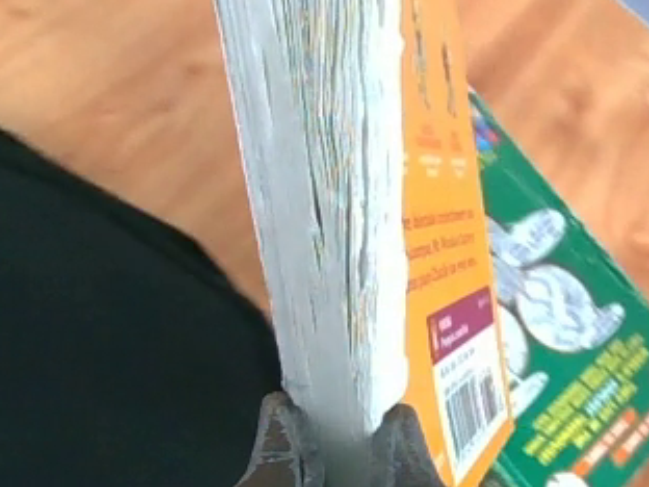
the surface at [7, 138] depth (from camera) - 33.6 centimeters.
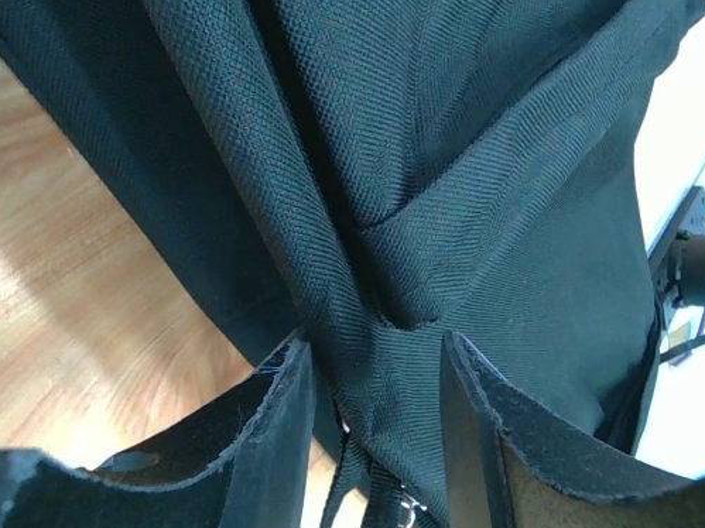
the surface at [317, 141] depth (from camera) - 12.8 centimeters.
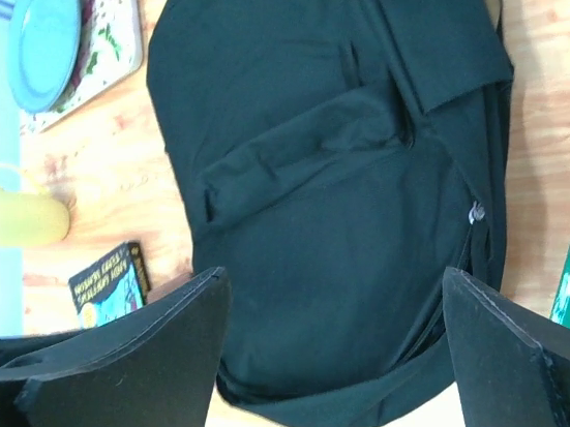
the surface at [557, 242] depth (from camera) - 27.9 centimeters.
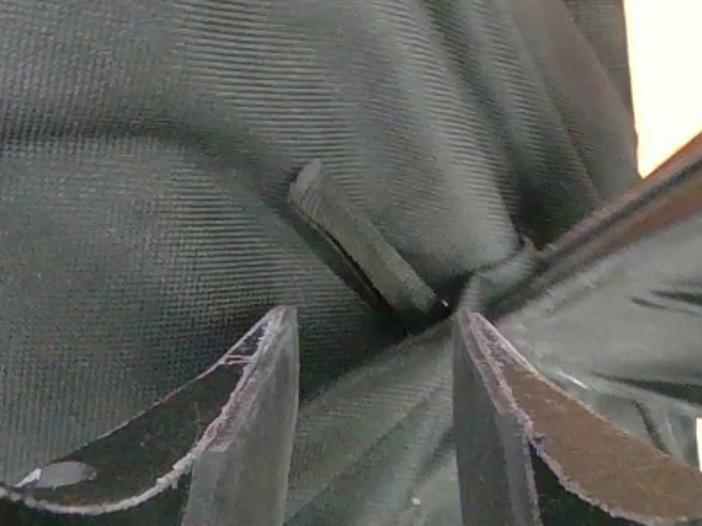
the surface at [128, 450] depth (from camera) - 8.2 centimeters.
